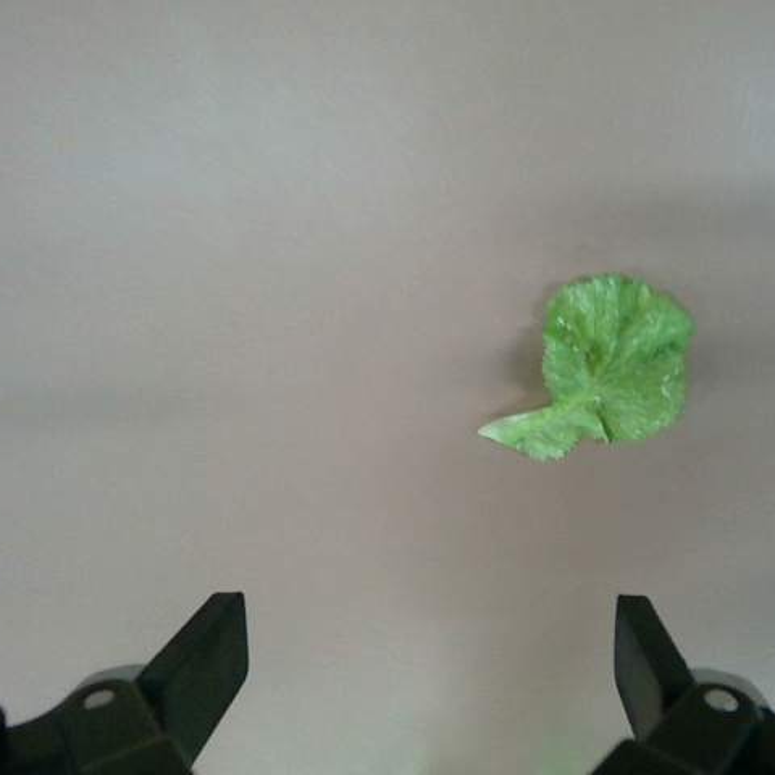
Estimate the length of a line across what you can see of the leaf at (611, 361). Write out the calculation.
Physical span ≈ 14.3 cm
Opposite edges: (560, 457), (650, 289)
Apparent span = sqrt((650 - 560)^2 + (457 - 289)^2) = 191 px
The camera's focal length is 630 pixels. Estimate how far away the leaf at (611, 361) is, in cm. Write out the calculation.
Distance from the camera = focal length * physical span / apparent span = 630 * 14.3 / 191 = 47.2 cm
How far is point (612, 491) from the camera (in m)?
0.505
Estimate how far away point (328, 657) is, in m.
0.563
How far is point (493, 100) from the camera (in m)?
0.410
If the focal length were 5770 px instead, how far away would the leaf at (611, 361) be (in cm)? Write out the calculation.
Distance from the camera = focal length * physical span / apparent span = 5770 * 14.3 / 191 = 432.0 cm
